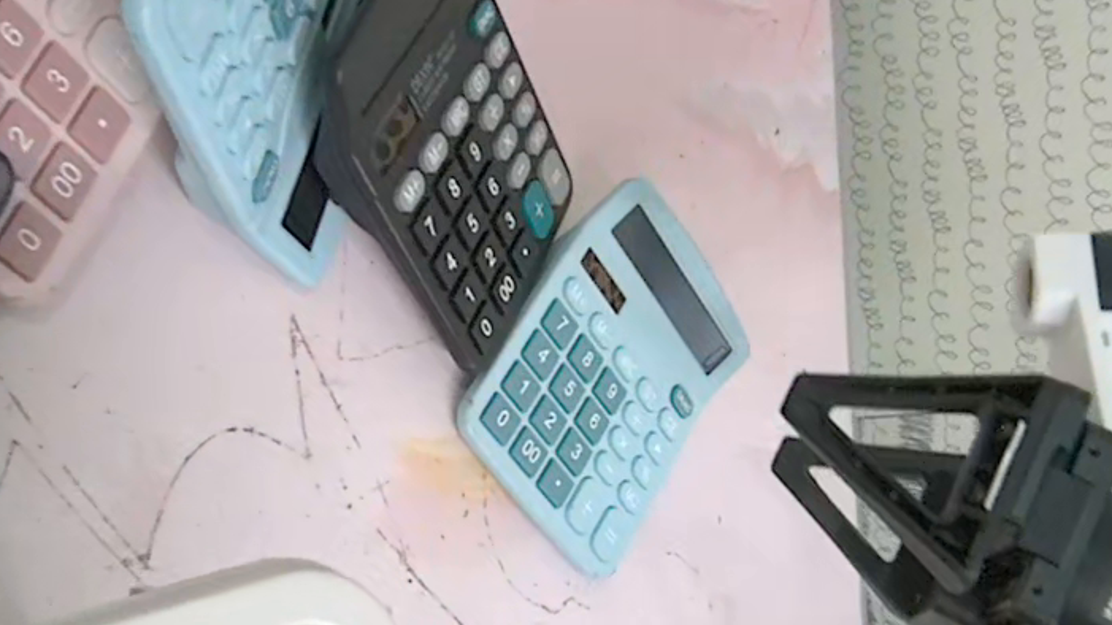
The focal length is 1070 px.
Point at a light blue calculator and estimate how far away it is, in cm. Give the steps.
Pixel: (611, 360)
Opposite edges: (523, 506), (688, 237)
Span in the image = √((688 − 523)² + (506 − 237)²) = 316 px
Real span ≈ 14.8 cm
Depth = focal length × real span ÷ span in the image = 1070 × 14.8 ÷ 316 = 50.1 cm
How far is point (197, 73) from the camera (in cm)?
30.3
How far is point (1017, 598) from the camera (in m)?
0.33
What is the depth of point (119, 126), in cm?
33.7
